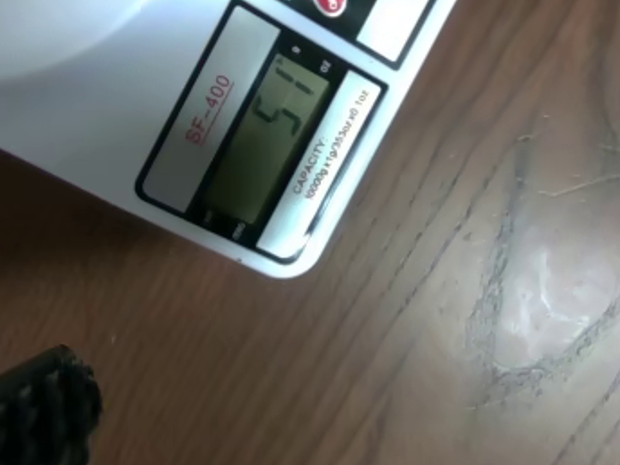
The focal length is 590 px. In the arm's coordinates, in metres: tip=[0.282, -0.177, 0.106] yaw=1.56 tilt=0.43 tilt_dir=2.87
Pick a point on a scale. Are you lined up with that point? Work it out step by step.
Scale: at (246, 56)
Where the gripper would land: (334, 262)
Gap right in the image: about -0.030 m
Gap up in the image: about 0.069 m
Image right, in the arm's axes = (cos(yaw), sin(yaw)) = (cos(1.56), sin(1.56)) = (0.011, 1.000)
Image up, in the arm's axes = (-sin(yaw), cos(yaw)) = (-1.000, 0.011)
Move = gap right * image right + gap up * image up = -0.030 * (0.011, 1.000) + 0.069 * (-1.000, 0.011) = (-0.069, -0.029) m
Goal = tip + move = (0.282, -0.177) + (-0.069, -0.029) = (0.213, -0.206) m
Length of the move = sqrt((-0.069)^2 + (-0.029)^2) = 0.075 m
Lined up (within 0.02 m)? 0.075 >= 0.02, so no
